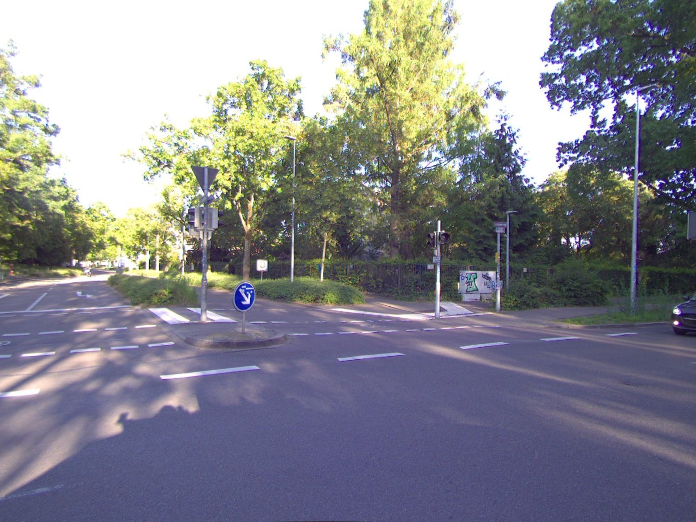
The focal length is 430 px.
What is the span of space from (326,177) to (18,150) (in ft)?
119

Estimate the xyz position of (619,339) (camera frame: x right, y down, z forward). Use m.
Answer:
(6.64, 1.84, 10.85)

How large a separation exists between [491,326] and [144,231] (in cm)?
7245

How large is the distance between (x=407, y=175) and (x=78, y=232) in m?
57.6

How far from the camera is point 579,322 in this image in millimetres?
14915

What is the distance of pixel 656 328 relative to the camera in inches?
527

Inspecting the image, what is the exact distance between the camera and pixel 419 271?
21.8m

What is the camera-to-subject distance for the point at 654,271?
33.8m

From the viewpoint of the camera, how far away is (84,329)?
398 inches

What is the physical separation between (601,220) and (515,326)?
111ft

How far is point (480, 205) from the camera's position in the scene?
94.8 feet

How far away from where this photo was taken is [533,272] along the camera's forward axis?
2561cm

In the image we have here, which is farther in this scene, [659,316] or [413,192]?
[413,192]

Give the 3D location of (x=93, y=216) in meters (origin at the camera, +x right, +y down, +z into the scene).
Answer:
(-41.22, -6.96, 67.22)

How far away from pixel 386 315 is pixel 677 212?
68.8 feet

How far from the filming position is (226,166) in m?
24.0

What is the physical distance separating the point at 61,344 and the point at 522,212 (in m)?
26.0

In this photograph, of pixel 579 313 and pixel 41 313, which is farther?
pixel 579 313

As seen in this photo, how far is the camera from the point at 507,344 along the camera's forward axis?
9435 millimetres

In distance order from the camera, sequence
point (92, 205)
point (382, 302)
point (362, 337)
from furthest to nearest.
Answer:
point (92, 205) > point (382, 302) > point (362, 337)

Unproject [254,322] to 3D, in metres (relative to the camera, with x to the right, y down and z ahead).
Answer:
(-2.58, 1.64, 11.62)

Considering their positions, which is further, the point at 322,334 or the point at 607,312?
the point at 607,312

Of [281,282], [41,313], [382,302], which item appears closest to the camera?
[41,313]
